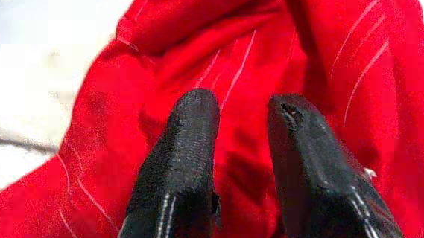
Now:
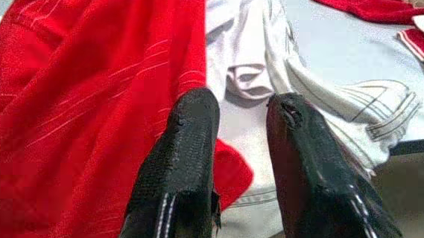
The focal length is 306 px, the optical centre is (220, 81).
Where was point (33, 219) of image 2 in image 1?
out of view
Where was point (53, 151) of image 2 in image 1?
out of view
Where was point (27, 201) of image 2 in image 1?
out of view
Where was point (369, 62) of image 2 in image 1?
out of view
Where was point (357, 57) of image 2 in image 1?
out of view
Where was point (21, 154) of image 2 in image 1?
out of view
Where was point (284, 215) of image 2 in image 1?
on the gripper
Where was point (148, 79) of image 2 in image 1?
out of view
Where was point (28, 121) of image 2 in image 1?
out of view
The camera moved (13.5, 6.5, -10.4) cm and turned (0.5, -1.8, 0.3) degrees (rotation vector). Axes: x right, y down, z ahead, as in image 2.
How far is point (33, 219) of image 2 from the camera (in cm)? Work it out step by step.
In image 1: out of view, so can't triangulate
Depth ≈ 18.2 cm
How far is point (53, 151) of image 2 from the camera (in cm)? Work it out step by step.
In image 1: out of view, so can't triangulate
Depth ≈ 18.7 cm
